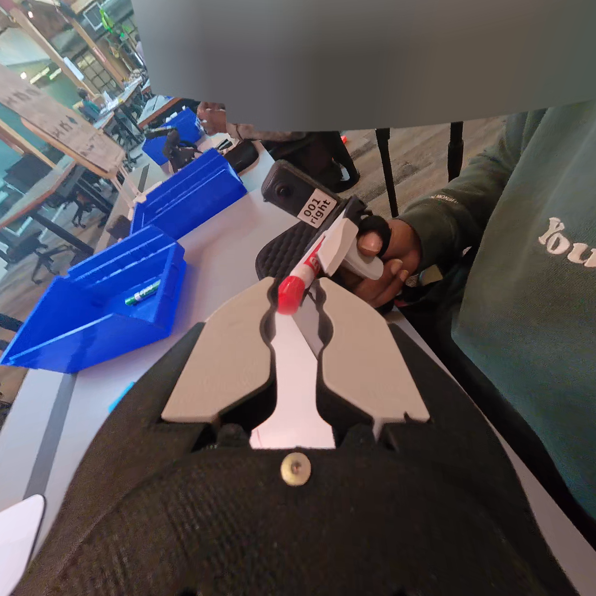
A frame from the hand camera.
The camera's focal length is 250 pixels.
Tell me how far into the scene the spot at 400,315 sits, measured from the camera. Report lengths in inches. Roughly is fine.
11
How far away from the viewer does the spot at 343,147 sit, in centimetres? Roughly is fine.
98
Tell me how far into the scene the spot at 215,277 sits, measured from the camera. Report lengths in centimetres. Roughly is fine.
48
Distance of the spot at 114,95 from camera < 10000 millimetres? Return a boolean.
True
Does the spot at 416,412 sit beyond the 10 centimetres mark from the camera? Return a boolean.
False
